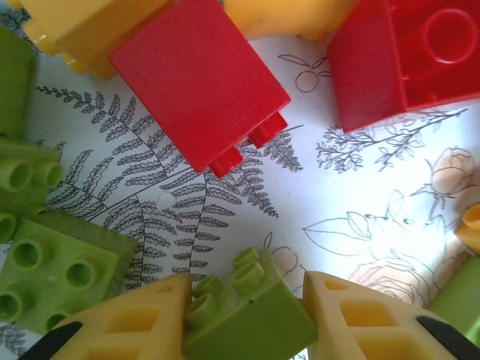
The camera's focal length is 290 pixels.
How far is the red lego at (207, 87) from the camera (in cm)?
7.4
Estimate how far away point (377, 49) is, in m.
0.072
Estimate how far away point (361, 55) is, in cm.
8.0
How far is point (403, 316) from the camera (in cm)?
6.3
